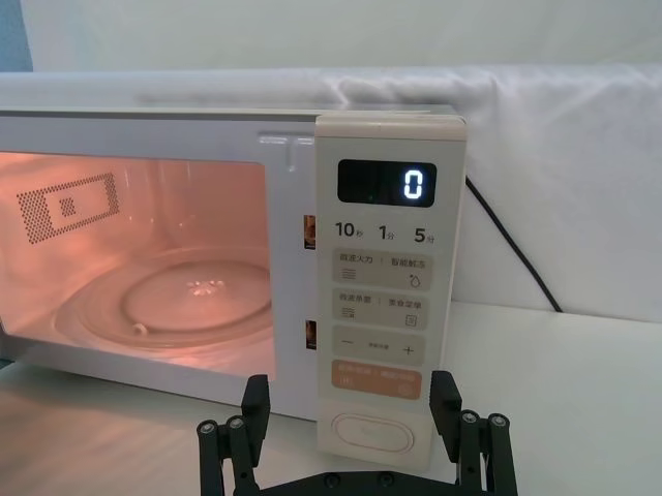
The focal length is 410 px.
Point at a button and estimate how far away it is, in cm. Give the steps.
Location: (371, 432)
Edges: (332, 425), (413, 441)
Apparent size = sqrt((413 - 332)^2 + (441 - 425)^2) = 83 px
True size: about 5.7 cm
Depth = focal length * true size / apparent size = 410 * 5.7 / 83 = 28.2 cm
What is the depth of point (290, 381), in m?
0.287
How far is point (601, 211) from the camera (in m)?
0.469
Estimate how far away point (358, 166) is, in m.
0.220
